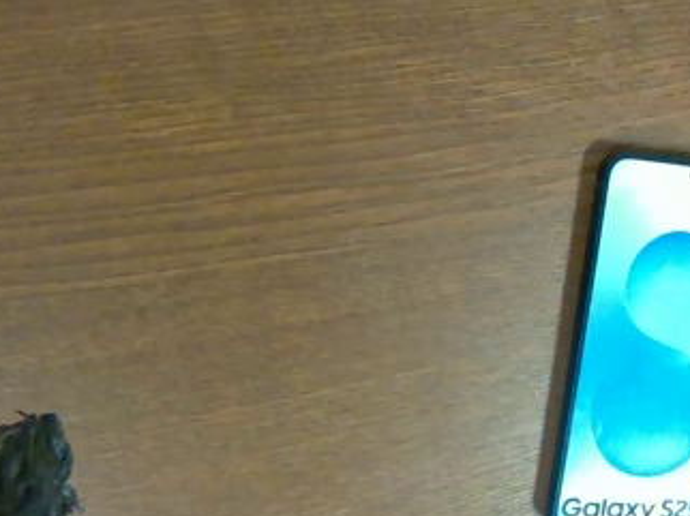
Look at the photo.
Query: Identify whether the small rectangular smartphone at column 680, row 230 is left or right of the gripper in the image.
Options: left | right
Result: right
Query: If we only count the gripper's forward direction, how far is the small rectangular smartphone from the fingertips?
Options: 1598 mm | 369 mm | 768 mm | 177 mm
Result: 177 mm
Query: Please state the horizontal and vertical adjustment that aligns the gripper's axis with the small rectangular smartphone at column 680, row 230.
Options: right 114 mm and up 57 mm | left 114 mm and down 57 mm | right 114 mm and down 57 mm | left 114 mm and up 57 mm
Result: right 114 mm and down 57 mm
